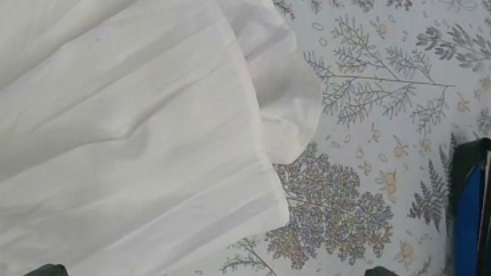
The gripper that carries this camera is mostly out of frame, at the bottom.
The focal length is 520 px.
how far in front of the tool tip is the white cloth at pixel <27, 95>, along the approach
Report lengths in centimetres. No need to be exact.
approx. 12 centimetres
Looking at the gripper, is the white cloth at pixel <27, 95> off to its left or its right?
left
